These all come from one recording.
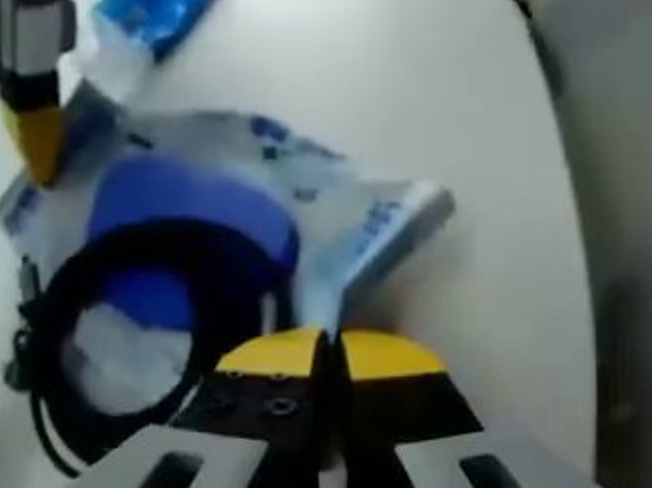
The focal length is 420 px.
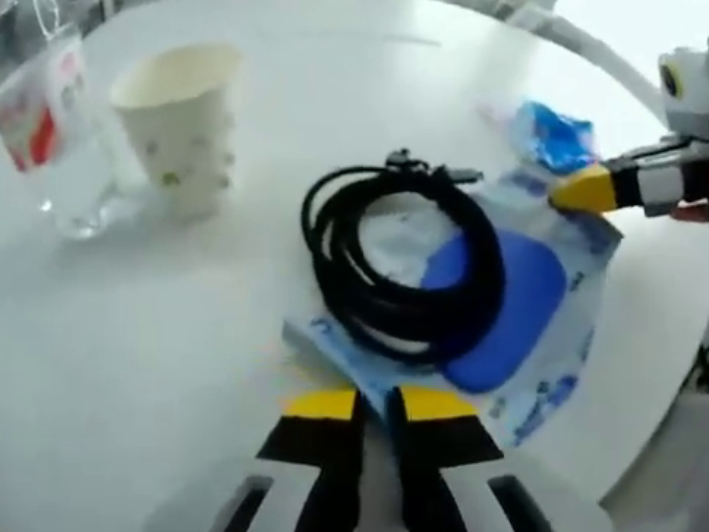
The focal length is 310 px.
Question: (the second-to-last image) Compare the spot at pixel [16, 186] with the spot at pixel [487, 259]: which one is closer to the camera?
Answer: the spot at pixel [487, 259]

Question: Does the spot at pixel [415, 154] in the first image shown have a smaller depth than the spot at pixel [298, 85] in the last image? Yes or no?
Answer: yes

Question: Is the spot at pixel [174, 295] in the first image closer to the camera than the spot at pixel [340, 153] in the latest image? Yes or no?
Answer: yes

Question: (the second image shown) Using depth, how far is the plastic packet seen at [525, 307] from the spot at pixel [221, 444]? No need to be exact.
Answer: 162 mm

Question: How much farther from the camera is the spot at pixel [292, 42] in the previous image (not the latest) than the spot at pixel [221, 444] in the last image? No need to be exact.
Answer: 145 mm

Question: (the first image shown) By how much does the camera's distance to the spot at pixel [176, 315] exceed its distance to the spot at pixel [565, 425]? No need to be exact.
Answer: 36 mm

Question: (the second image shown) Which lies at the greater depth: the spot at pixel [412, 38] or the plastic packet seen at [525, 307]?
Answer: the spot at pixel [412, 38]

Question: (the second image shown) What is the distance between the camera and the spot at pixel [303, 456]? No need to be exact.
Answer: 68 mm

